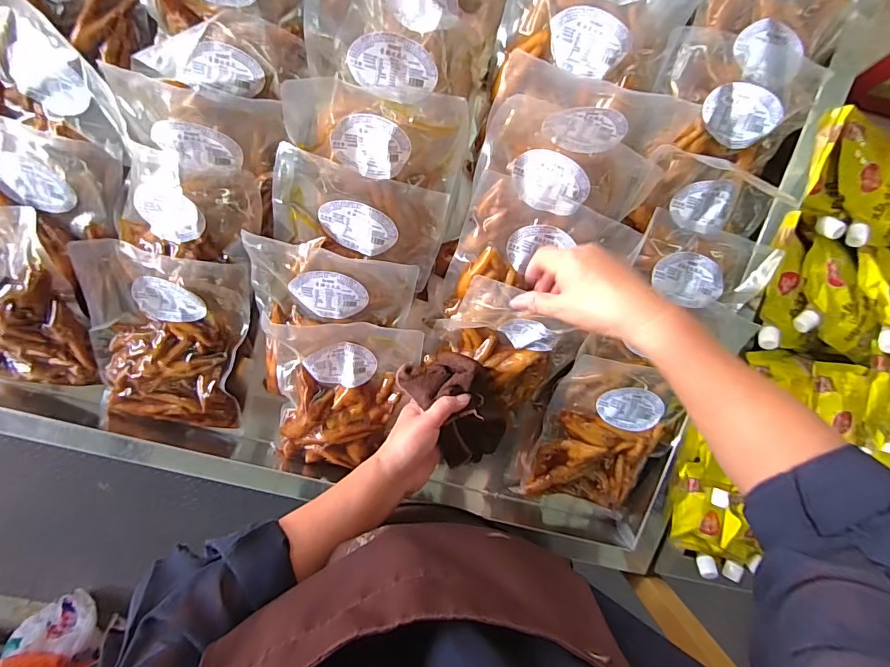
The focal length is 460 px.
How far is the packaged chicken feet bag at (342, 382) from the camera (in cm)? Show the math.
Endpoints: (265, 356), (421, 356)
True span ≈ 18.1 cm
Span in the image = 421 - 265 = 156 px
Distance from the camera = focal length · true span / span in the image = 460 · 18.1 / 156 = 53.4 cm
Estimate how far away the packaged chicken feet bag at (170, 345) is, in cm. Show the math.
Endpoints: (121, 241), (123, 416)
True span ≈ 20.3 cm
Span in the image = √((123 - 121)² + (416 - 241)²) = 175 px
Distance from the camera = focal length · true span / span in the image = 460 · 20.3 / 175 = 53.4 cm
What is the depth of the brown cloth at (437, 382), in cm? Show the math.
Endpoints: (432, 358), (489, 454)
True span ≈ 12.6 cm
Span in the image = √((489 - 432)² + (454 - 358)²) = 112 px
Distance from the camera = focal length · true span / span in the image = 460 · 12.6 / 112 = 51.8 cm
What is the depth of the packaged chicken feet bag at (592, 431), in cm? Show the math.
Endpoints: (640, 365), (574, 497)
True span ≈ 18.2 cm
Span in the image = √((640 - 574)² + (497 - 365)²) = 148 px
Distance from the camera = focal length · true span / span in the image = 460 · 18.2 / 148 = 56.6 cm
